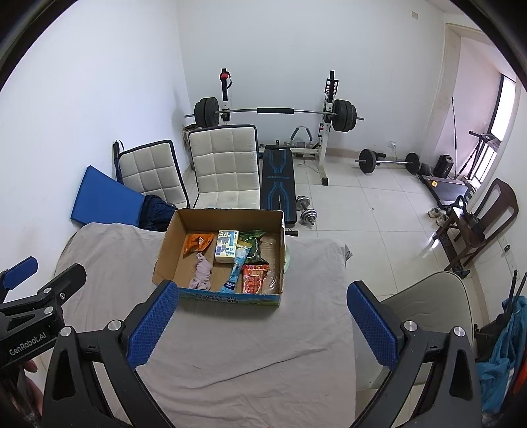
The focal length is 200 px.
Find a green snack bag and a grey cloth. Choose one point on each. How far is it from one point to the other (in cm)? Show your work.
Green snack bag: at (251, 236), depth ≈ 57.3 cm
Grey cloth: at (224, 364), depth ≈ 39.4 cm
Offset across the image ≈ 30.5 cm
Depth offset = 57.3 − 39.4 = 17.9 cm
Distance = √(offset across the image² + depth offset²) = √(30.5² + 17.9²) = 35.4 cm
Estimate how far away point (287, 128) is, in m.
1.924
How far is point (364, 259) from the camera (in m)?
1.332
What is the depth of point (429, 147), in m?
1.826
